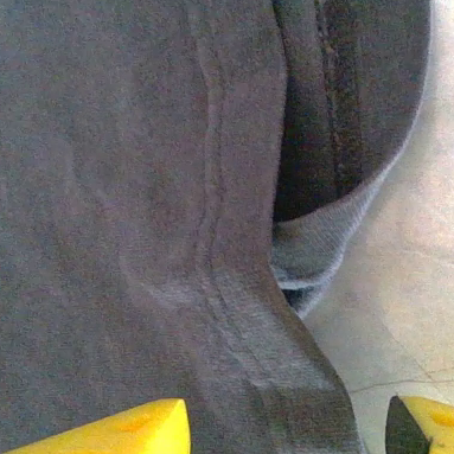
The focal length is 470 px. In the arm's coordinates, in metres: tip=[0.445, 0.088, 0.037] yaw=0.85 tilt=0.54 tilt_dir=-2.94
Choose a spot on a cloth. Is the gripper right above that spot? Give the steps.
Cloth: at (108, 112)
Where the gripper would land: (311, 396)
Gap right in the picture ≈ -0.063 m
Gap up in the picture ≈ 0.067 m
Picture right, in the arm's axes = (cos(yaw), sin(yaw)) = (cos(0.85), sin(0.85)) = (0.660, 0.751)
Picture up, in the arm's axes = (-sin(yaw), cos(yaw)) = (-0.751, 0.660)
Move = gap right * picture right + gap up * picture up = -0.063 * (0.660, 0.751) + 0.067 * (-0.751, 0.660) = (-0.092, -0.003) m
Goal = tip + move = (0.445, 0.088) + (-0.092, -0.003) = (0.353, 0.085) m
Length of the move = sqrt((-0.092)^2 + (-0.003)^2) = 0.092 m
Lined up (within 0.02 m)? 0.092 >= 0.02, so no
